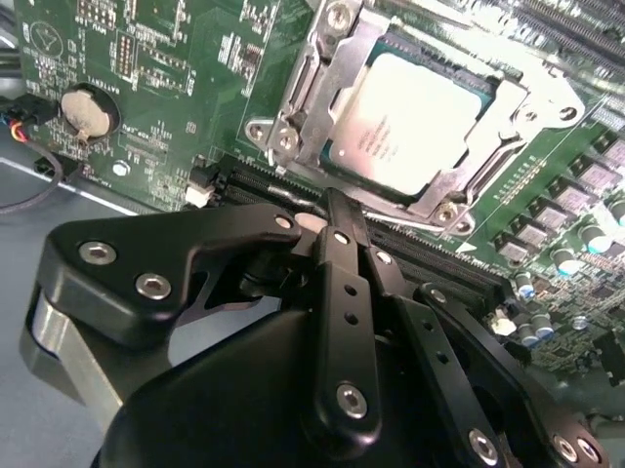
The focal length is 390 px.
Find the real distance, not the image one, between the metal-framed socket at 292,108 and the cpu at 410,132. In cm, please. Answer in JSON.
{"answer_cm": 4.3}
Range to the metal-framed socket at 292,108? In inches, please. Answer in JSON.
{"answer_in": 5.4}
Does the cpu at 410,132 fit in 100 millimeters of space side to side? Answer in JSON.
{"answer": true}
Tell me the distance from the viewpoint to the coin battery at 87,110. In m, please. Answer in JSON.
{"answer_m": 0.153}
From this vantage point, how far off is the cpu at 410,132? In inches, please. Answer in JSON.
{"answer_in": 5.3}
